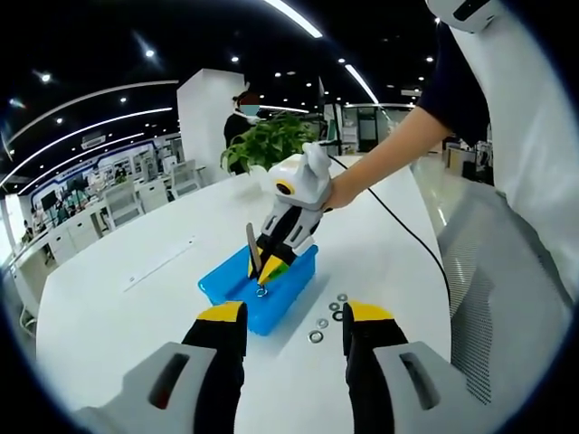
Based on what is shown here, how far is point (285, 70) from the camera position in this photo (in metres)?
3.379

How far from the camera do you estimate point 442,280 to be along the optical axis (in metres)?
0.241

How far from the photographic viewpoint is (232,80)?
2881mm

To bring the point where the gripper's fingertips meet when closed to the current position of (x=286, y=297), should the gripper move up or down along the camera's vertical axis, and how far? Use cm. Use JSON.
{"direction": "down", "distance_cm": 5.1}

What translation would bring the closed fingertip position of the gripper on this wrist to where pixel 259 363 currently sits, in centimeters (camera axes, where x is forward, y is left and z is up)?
(6.1, 4.4, -11.5)

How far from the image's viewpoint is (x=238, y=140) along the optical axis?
0.779 m

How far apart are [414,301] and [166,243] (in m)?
0.618

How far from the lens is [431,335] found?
16.3 centimetres

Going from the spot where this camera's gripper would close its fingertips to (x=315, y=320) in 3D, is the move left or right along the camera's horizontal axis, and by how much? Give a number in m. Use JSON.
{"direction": "right", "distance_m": 0.026}

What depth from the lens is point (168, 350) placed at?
49mm

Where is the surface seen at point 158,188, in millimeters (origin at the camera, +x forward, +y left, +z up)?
(2113, 1837, 397)

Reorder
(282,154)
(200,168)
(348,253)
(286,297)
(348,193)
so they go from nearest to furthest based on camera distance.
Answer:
(286,297) → (348,193) → (348,253) → (282,154) → (200,168)

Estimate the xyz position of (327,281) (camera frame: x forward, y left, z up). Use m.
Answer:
(0.303, -0.057, -0.107)

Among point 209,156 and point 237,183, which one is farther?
point 209,156

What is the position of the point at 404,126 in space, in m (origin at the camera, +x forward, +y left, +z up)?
(0.243, -0.179, 0.147)

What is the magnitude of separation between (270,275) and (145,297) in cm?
27.8

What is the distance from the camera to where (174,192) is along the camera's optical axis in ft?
7.711

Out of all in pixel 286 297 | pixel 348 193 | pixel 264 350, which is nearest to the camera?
pixel 264 350

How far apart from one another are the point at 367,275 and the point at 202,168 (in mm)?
2964

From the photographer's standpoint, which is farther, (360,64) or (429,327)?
(360,64)

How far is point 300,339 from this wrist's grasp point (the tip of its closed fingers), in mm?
132

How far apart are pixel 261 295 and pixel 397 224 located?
0.374m

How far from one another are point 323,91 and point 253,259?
203.9 centimetres

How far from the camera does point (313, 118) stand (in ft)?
16.982

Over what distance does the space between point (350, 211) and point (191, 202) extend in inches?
29.83

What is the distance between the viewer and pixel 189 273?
13.66 inches

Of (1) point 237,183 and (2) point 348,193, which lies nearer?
(2) point 348,193
